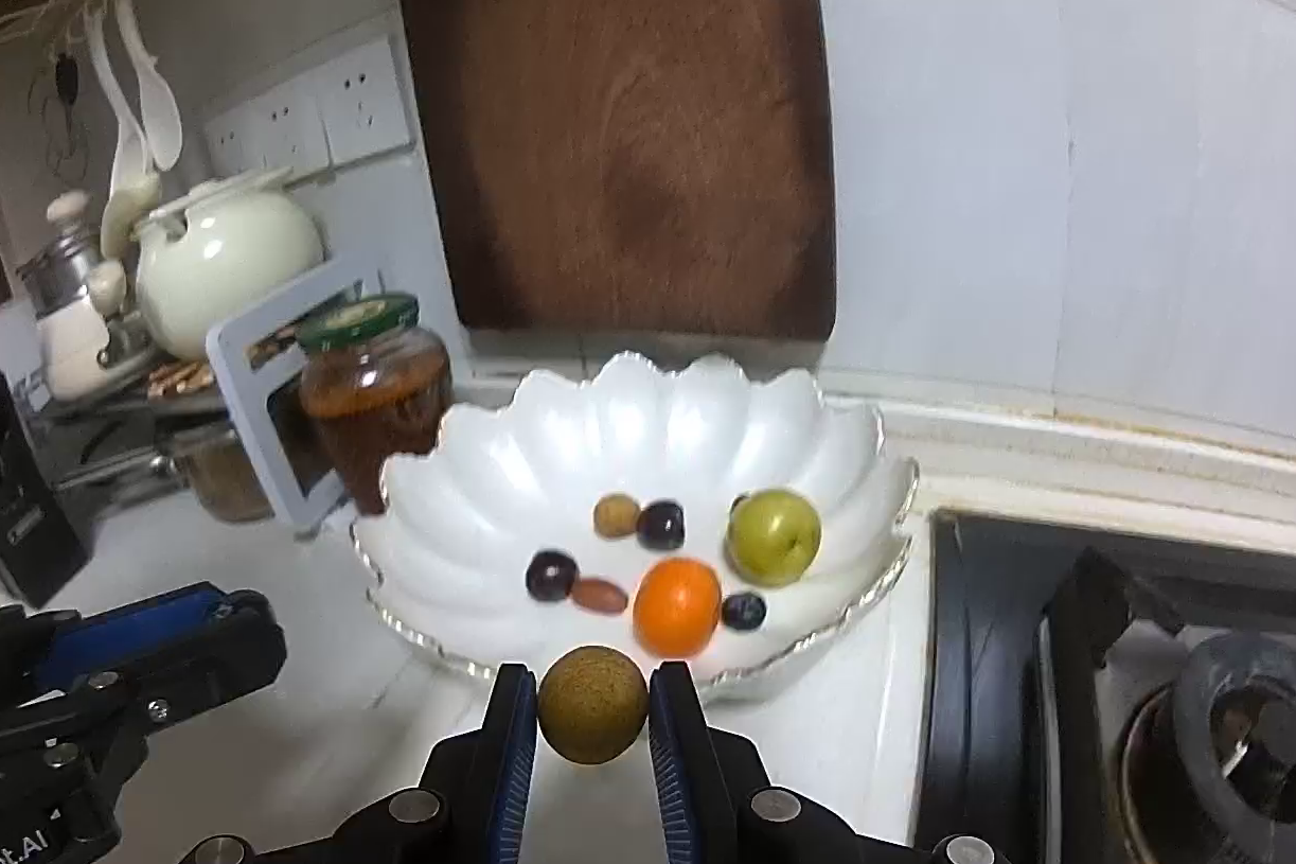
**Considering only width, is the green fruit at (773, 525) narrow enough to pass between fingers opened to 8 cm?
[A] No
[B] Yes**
[B] Yes

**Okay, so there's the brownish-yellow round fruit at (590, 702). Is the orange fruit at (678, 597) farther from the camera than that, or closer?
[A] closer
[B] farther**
[B] farther

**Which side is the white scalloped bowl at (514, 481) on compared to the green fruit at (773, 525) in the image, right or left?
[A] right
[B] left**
[B] left

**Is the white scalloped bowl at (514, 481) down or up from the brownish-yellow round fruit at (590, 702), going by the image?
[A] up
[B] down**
[A] up

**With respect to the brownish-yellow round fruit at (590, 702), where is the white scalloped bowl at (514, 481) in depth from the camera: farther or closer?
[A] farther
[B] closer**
[A] farther

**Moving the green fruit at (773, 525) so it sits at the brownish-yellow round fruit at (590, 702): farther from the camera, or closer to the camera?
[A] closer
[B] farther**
[A] closer

